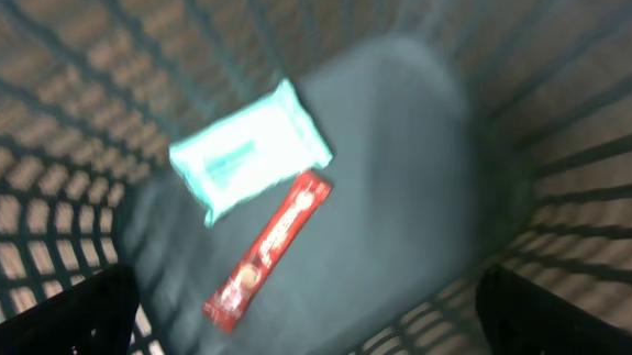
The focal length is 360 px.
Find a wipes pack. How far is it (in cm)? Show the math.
Position in the image: (262, 144)
Opposite edges: (190, 188), (310, 120)
Size in the image = sqrt((310 - 190)^2 + (188 - 120)^2) = 138 px
Actual size ≈ 12.5 cm
Depth = focal length * actual size / size in the image = 360 * 12.5 / 138 = 32.6 cm
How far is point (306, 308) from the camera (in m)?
0.309
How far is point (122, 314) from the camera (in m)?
0.093
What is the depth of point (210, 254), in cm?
32.8
